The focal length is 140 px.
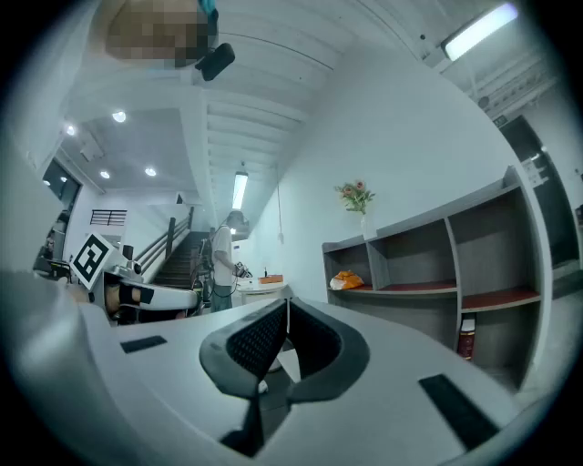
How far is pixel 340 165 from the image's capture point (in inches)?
35.08

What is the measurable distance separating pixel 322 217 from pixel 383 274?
63.7cm

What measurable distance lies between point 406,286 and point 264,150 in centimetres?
233.2

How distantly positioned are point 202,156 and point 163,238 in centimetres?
378.0

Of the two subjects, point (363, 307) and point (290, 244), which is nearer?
point (363, 307)

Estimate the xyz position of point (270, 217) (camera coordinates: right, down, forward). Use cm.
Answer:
(-36.5, -24.8, 242.6)

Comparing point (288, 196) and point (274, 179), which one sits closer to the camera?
point (288, 196)

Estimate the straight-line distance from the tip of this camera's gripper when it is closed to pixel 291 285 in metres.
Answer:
1.555

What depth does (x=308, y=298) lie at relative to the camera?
3.934 ft

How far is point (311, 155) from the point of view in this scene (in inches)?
48.43

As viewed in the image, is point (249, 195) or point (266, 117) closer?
point (266, 117)

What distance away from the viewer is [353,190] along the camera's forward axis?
58.5 centimetres

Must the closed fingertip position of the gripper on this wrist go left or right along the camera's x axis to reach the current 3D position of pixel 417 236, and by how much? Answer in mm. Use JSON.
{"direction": "right", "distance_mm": 522}

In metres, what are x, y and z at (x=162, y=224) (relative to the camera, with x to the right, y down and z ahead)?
(-4.153, -0.244, 3.516)

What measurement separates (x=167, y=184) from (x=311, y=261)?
3756 mm

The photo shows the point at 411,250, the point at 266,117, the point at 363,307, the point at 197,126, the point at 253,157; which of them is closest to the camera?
the point at 411,250

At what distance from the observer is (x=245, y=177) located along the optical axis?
2013 mm

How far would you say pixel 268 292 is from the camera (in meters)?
1.104

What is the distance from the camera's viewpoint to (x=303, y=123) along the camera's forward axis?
1.394 m

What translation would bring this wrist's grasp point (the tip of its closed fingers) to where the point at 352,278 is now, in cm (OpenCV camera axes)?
(32.6, 18.9, 54.2)

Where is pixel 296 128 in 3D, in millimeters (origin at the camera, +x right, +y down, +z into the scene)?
(79, -1364, 1569)

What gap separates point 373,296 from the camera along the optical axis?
59.9 centimetres

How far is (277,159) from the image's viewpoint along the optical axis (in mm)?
2194

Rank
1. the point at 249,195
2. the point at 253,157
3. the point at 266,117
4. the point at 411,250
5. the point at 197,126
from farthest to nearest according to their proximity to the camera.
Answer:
the point at 249,195
the point at 253,157
the point at 266,117
the point at 197,126
the point at 411,250

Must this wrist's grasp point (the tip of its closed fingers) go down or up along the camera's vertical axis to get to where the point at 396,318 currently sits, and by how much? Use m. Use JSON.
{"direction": "down", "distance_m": 0.338}

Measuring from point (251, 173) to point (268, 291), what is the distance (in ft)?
7.239

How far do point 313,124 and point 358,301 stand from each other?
1.595 meters
